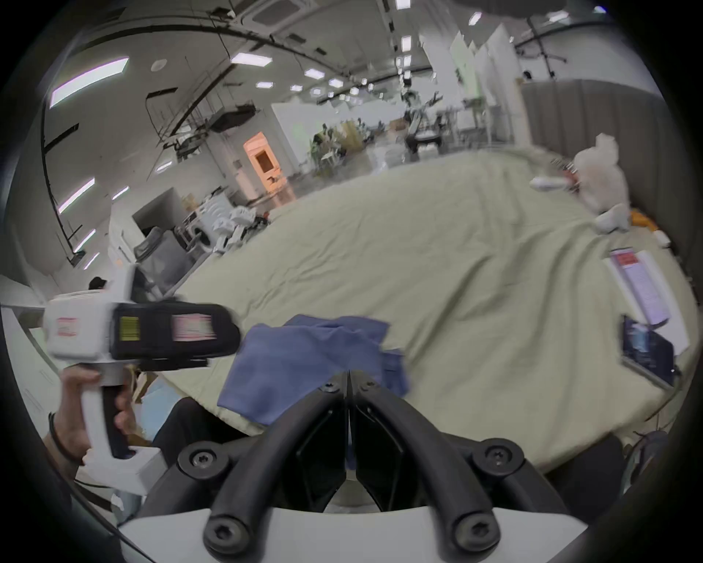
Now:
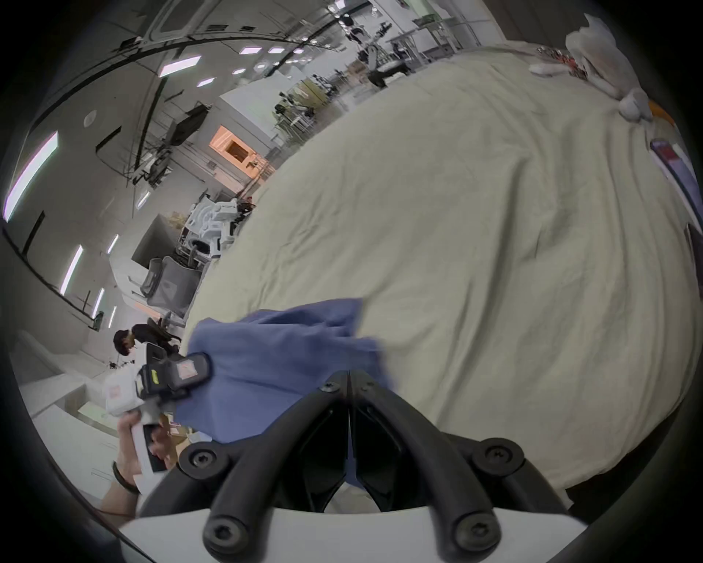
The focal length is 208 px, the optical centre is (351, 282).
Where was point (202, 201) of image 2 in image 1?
[218, 194]
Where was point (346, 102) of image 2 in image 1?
[378, 155]
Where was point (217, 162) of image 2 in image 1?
[243, 163]
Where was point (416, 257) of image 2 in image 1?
[392, 303]
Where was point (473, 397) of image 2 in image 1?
[407, 392]
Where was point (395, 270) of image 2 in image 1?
[376, 308]
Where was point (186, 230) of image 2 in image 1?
[194, 215]
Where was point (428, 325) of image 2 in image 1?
[388, 344]
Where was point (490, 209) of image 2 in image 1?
[449, 284]
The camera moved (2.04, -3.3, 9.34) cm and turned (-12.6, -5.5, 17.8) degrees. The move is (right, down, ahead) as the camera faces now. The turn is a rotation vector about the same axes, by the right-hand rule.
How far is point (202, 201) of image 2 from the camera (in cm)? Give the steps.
In image 1: (218, 194)
Lens distortion: too large to triangulate
Estimated depth ≈ 221.4 cm
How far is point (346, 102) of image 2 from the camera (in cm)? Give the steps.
In image 1: (378, 155)
Lens distortion: too large to triangulate
Estimated depth ≈ 359.7 cm
